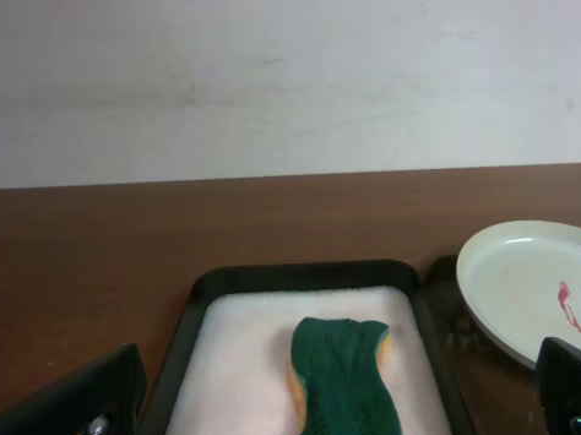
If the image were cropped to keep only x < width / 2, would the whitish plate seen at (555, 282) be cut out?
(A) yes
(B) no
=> A
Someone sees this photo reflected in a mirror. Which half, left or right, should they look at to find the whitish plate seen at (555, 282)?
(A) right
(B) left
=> B
